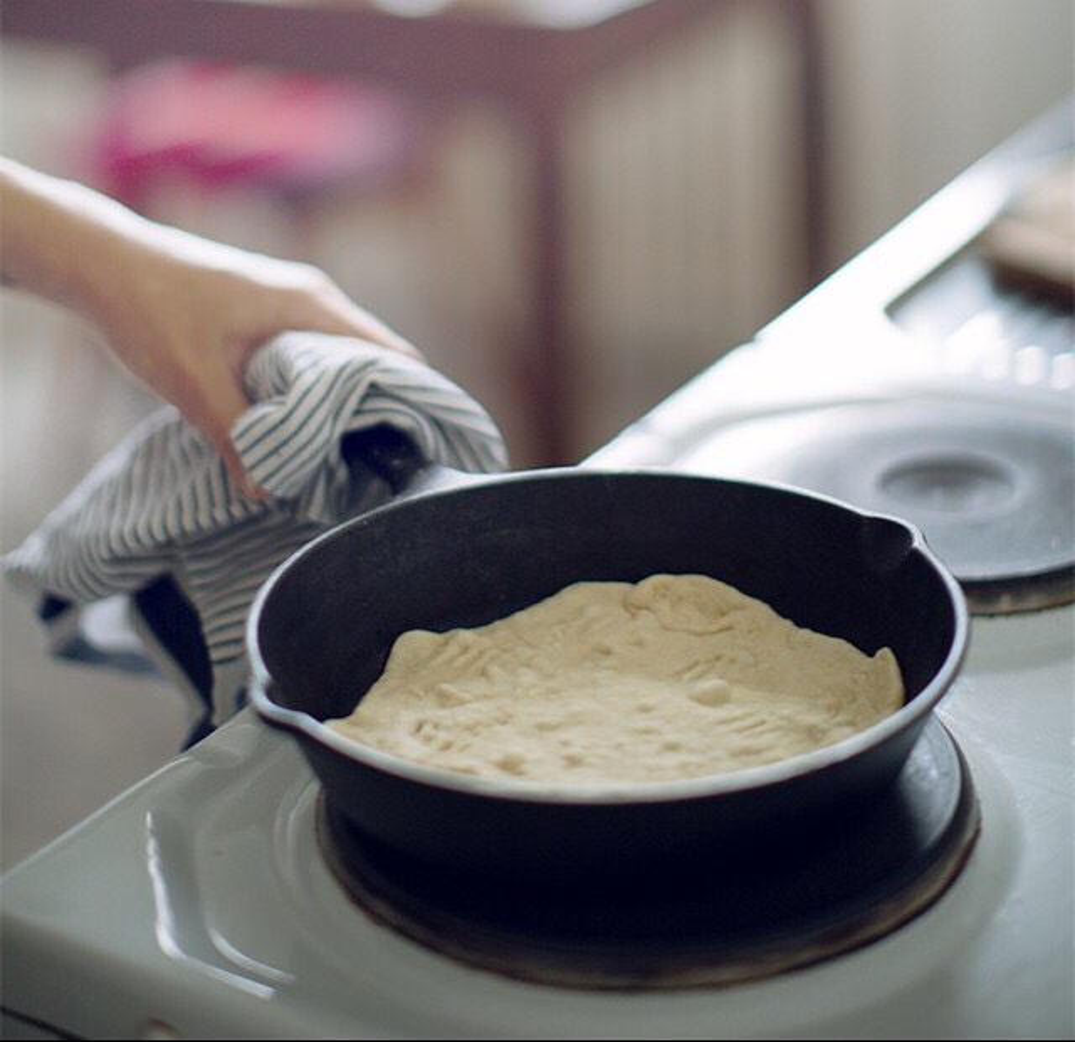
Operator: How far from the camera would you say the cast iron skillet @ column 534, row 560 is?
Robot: 0.918 metres
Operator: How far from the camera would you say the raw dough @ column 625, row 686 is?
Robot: 0.845 metres
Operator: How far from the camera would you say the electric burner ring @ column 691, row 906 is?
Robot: 0.740 metres
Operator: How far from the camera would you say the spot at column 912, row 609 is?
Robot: 0.827 metres
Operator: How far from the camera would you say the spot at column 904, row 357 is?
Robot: 1.207 metres
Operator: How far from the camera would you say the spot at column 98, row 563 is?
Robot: 1.081 metres
